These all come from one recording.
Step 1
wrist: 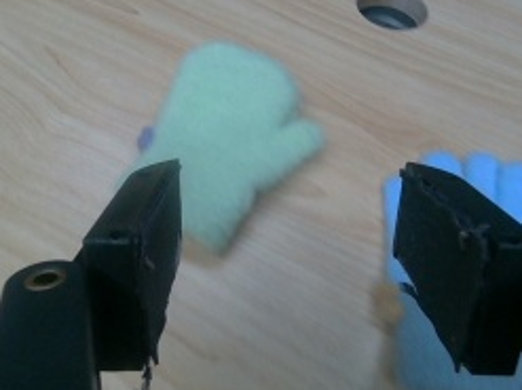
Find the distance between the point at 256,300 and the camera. It's roughly 201 mm from the lens.
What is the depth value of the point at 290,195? Maybe 231 mm.
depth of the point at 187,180 Approximately 210 mm.
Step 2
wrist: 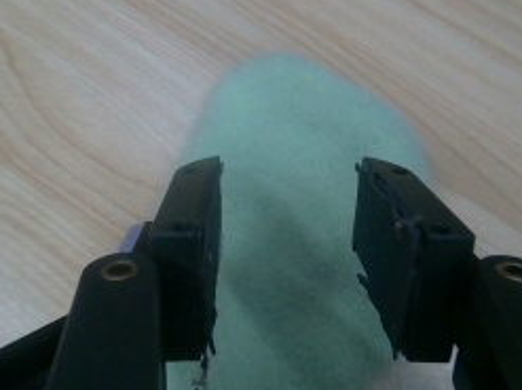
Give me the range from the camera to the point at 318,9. I'd estimate 171 mm.
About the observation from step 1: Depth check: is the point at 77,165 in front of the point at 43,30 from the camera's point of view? yes
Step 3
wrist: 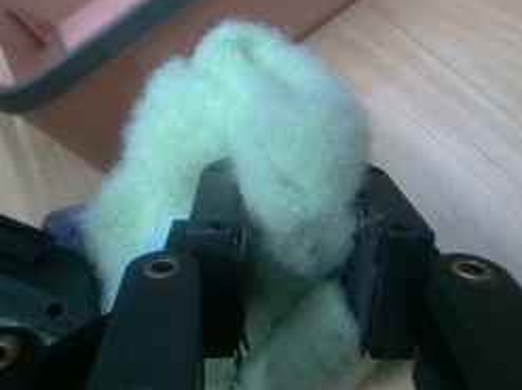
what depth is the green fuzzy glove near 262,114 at Looks like 82 mm.
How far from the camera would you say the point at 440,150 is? I'd say 223 mm.
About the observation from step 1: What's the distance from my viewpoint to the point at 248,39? Depth: 289 mm.
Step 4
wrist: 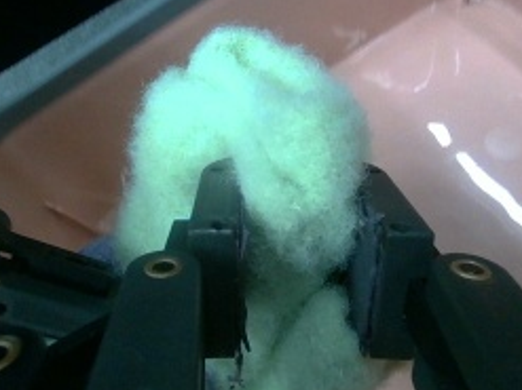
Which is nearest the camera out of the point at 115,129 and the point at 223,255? Closer: the point at 223,255
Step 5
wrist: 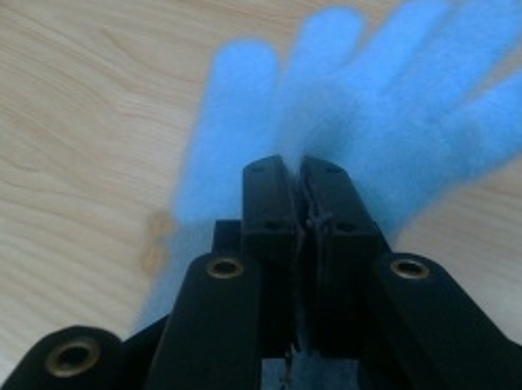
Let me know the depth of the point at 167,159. 225 mm from the camera.
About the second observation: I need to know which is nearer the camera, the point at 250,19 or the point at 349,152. Pretty sure it's the point at 349,152.
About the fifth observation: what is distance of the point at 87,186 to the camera 222 mm, roughly.
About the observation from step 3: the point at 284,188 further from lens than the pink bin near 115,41 no
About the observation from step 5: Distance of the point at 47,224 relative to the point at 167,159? The distance is about 64 mm.
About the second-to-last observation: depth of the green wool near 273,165 The depth is 81 mm.
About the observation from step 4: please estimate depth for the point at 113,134 It's about 208 mm away.
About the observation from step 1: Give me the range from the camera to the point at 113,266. The point at 113,266 sits about 71 mm away.
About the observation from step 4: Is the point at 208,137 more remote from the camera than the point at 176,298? yes
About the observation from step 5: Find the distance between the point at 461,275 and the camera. 187 mm.
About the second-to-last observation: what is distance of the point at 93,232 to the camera I'd estimate 238 mm.
